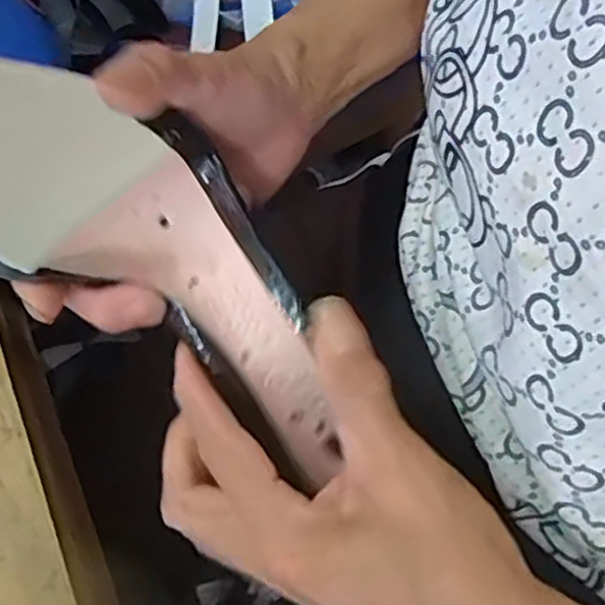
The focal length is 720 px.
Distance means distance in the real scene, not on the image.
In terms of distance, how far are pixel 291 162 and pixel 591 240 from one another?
0.489 ft

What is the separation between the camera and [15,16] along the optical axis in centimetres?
54.0

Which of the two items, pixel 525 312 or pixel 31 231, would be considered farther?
pixel 31 231

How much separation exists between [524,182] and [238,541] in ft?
0.51

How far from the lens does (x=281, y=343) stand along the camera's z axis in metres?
0.28

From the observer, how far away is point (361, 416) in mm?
245

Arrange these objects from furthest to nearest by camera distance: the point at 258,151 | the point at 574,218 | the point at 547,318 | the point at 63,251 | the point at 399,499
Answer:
1. the point at 258,151
2. the point at 63,251
3. the point at 399,499
4. the point at 547,318
5. the point at 574,218

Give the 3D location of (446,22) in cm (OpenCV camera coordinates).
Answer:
(4.7, -9.1, 23.2)

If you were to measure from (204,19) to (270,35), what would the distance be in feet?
1.12

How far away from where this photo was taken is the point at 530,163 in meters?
0.20

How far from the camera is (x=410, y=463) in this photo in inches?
9.37

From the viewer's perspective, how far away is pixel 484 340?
256 mm

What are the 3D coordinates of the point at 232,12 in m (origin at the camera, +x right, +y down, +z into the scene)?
(-0.060, -0.253, 0.601)

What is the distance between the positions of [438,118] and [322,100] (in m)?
0.09

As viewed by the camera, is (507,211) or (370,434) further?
(370,434)

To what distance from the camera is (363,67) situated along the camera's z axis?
321 mm

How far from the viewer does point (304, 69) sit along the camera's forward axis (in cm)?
30.2

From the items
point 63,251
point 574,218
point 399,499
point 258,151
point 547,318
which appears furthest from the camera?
point 258,151

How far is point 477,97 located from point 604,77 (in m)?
0.05

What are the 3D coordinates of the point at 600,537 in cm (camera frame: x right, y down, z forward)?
(9.4, 7.4, 25.5)

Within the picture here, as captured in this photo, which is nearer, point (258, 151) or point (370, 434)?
point (370, 434)

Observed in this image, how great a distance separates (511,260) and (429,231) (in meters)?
0.09

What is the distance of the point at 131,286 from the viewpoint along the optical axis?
256mm
